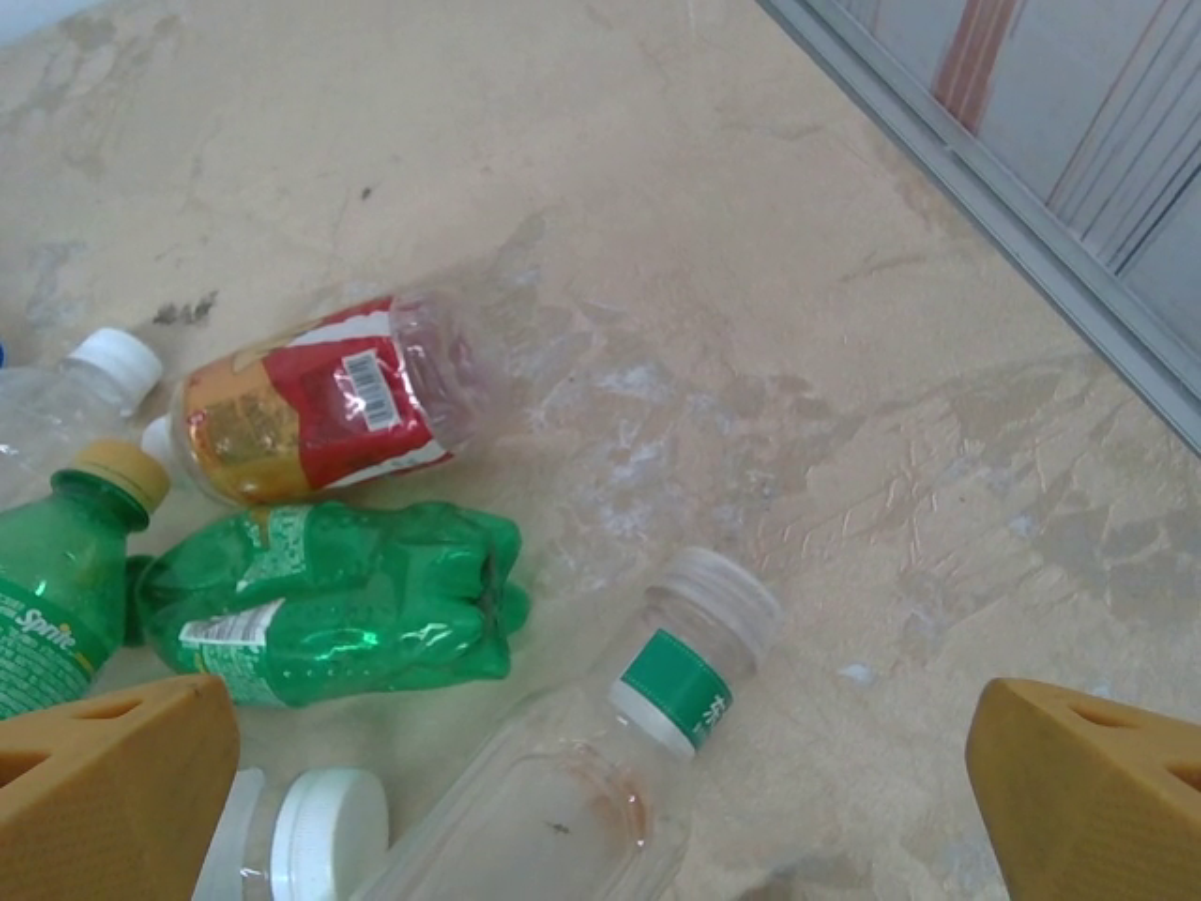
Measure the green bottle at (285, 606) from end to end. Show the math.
Actual span ≈ 12.1 cm
Endpoints: (141, 621), (507, 583)
Span in the image = √((507 − 141)² + (621 − 583)²) = 368 px
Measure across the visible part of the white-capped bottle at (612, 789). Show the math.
Actual span ≈ 5.5 cm
Endpoints: (520, 707), (683, 852)
Span in the image = √((683 − 520)² + (852 − 707)²) = 218 px
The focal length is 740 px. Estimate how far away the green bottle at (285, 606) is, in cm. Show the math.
Depth = focal length × actual span ÷ span in the image = 740 × 12.1 ÷ 368 = 24.3 cm
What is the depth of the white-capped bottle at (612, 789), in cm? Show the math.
Depth = focal length × actual span ÷ span in the image = 740 × 5.5 ÷ 218 = 18.7 cm
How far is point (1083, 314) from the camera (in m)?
0.293
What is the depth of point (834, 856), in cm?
21.6
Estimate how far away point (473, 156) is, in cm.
35.4
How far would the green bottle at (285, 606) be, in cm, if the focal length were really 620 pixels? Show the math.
Depth = focal length × actual span ÷ span in the image = 620 × 12.1 ÷ 368 = 20.4 cm
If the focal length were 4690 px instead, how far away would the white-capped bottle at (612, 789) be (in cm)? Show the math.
Depth = focal length × actual span ÷ span in the image = 4690 × 5.5 ÷ 218 = 118.3 cm
